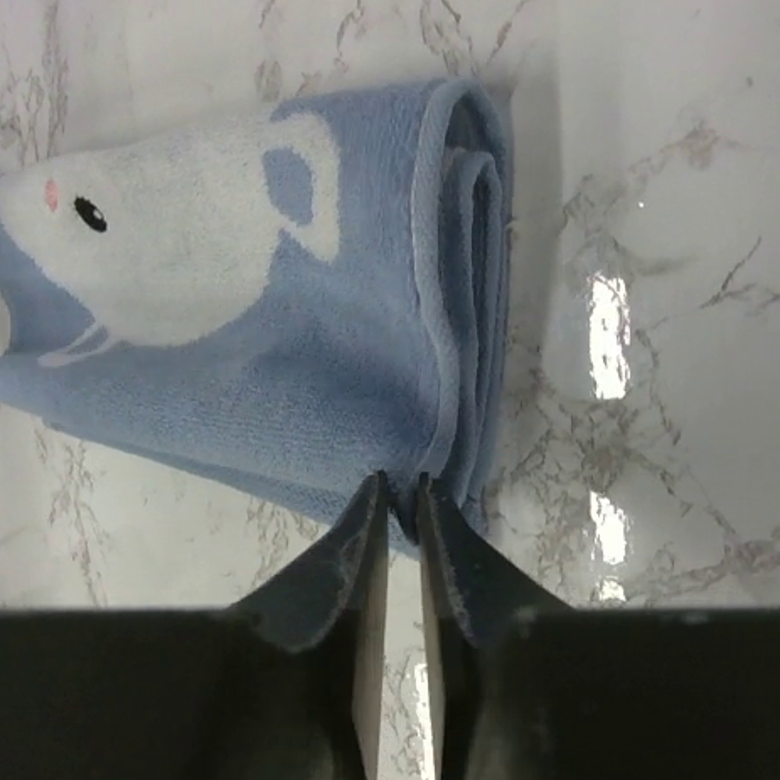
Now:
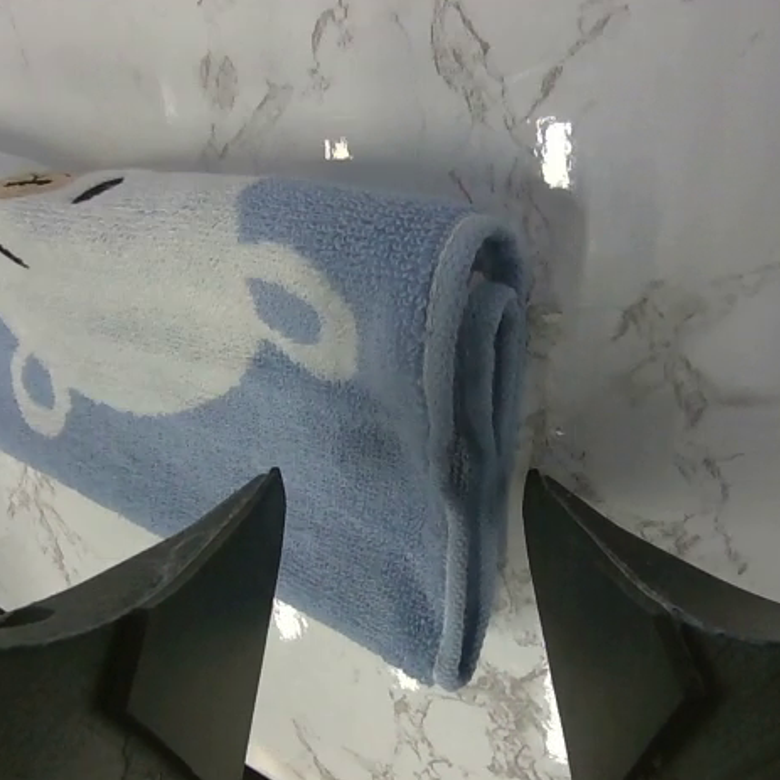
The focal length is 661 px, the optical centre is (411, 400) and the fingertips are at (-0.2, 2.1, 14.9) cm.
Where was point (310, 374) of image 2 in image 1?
[316, 257]
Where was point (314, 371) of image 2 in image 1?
[318, 252]
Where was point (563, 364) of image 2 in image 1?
[520, 264]
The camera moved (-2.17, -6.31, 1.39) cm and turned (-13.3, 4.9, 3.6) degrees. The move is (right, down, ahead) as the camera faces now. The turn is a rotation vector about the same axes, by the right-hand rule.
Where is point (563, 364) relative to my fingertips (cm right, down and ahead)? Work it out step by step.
Match in image 1: (520, 264)
Lens distortion: small
With the camera's turn undone = (520, 264) rotated by (13.3, -4.9, -3.6) degrees = (454, 90)
Parallax in y = 90 - 364 = -274 px
Pixels from centre = 90 - 400 = -310 px
Depth = (focal length * move down - pixels from centre * move ahead) / parallax = (661 * (-6.31) - (-310) * 1.39) / (-274) = (-4170.91 - (-430.9)) / (-274) = -3740.01 / (-274) = 13.6 cm
Right of the camera = (x - centre x) * depth / focal length = (563 - 411) * 13.6 / 661 = 3.1 cm
Down from the camera = (y - centre y) * depth / focal length = (364 - 400) * 13.6 / 661 = -0.7 cm
Offset = (right, down, depth) - fingertips = (3.1, -0.7, 13.6) - (-0.2, 2.1, 14.9) = (3.3, -2.8, -1.3) cm
If I closed now, would that point be between the fingertips? no
